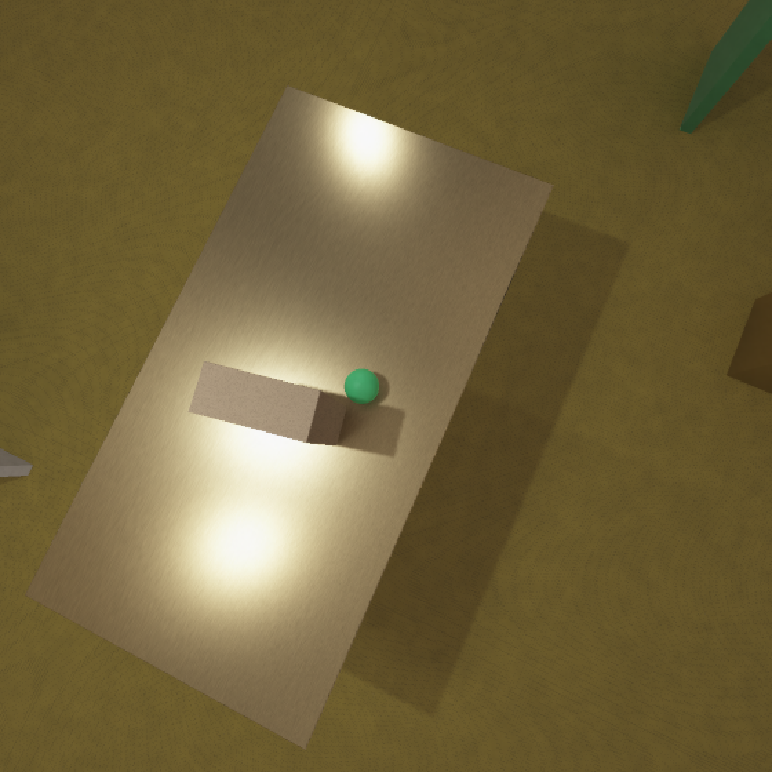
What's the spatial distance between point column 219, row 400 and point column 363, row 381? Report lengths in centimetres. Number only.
26
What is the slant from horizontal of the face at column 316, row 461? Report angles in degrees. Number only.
0
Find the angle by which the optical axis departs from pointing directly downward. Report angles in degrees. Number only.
9
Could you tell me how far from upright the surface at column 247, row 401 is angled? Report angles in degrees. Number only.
90
